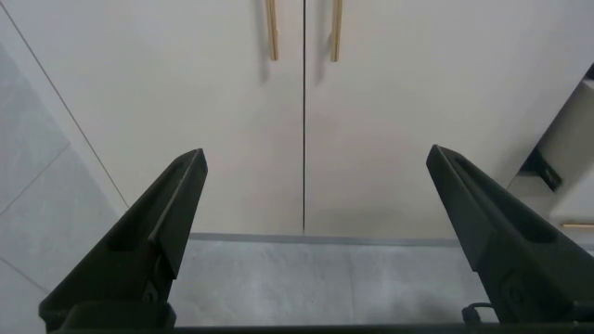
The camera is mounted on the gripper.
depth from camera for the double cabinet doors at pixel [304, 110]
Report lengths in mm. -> Roughly 431 millimetres.
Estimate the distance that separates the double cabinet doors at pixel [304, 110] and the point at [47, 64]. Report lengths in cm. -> Straight line: 36.9 centimetres.
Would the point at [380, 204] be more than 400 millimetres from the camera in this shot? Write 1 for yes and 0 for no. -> 1
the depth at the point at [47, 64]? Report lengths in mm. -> Estimated at 425 millimetres.
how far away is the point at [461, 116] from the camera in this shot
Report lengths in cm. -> It's about 42.6 centimetres away.
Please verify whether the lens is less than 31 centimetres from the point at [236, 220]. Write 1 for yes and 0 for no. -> 0
